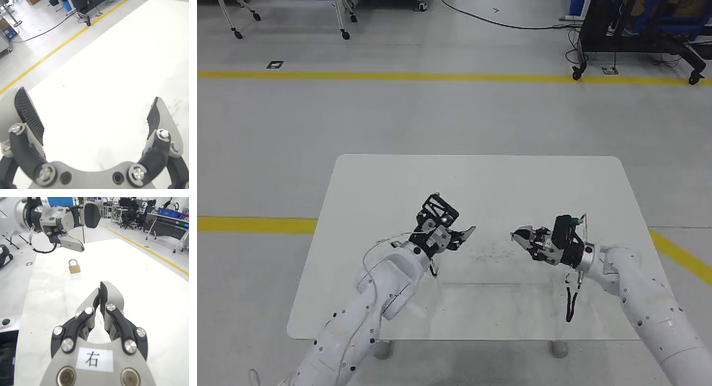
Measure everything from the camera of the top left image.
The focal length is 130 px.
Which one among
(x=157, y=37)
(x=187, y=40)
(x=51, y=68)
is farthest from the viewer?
(x=51, y=68)

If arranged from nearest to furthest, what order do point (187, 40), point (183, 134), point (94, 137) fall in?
point (183, 134) → point (94, 137) → point (187, 40)

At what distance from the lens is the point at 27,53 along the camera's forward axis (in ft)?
7.870

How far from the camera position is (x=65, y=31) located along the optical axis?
2.383 meters

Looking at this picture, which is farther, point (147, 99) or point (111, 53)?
point (111, 53)

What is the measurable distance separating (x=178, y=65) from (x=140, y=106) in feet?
0.510

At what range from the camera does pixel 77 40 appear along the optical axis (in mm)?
2025

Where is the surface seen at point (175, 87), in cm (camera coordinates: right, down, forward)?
(19.0, -1.6, 28.7)

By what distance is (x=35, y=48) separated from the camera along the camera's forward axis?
7.944 ft

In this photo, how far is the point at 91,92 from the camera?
0.357 m

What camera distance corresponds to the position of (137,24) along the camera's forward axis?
46.8cm

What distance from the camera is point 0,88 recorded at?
2.003m

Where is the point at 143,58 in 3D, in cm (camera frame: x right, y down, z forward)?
(14.5, -10.6, 36.6)

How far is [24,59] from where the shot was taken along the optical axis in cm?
229.5

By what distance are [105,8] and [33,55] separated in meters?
1.644

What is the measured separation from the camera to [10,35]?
10.673 ft

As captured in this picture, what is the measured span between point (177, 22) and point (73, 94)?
1.414 feet

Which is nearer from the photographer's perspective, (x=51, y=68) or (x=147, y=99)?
(x=147, y=99)

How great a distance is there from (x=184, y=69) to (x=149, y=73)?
0.280ft

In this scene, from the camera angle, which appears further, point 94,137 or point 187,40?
point 187,40

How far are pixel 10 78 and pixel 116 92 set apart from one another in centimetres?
231.0

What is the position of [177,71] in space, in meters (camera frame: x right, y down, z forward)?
(0.210, -0.059, 0.309)

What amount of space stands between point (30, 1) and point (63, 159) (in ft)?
22.734
